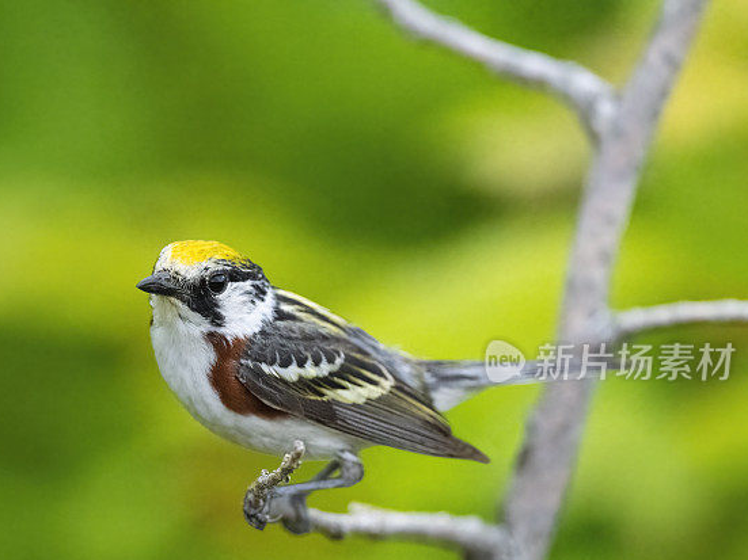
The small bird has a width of 4.0 cm.
